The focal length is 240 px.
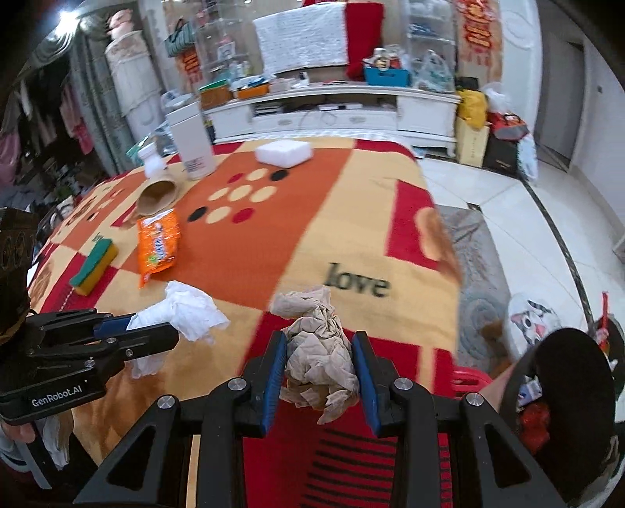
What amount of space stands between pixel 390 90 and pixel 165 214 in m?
1.559

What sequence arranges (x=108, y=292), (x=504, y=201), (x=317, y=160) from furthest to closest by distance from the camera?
(x=504, y=201) → (x=317, y=160) → (x=108, y=292)

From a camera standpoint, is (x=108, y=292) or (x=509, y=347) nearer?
(x=108, y=292)

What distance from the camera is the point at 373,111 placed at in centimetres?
130.8

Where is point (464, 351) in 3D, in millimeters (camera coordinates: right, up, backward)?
(445, -219, -592)

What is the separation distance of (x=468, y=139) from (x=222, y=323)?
176.6 cm

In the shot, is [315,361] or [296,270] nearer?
[315,361]

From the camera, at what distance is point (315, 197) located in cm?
28.8

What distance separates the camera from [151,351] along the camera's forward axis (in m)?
0.119

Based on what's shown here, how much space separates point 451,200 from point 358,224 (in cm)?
109.3

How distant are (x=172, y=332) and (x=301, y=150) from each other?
0.321 metres

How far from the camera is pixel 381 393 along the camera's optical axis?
2.91 inches

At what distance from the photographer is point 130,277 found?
0.250 metres

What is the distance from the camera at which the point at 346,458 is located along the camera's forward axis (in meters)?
0.118

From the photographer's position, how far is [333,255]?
0.223 meters

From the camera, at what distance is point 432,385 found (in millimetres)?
142

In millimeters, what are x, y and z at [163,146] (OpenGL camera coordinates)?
(-1470, 1273, -1749)

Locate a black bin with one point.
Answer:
(566, 375)

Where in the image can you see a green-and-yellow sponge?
(94, 266)
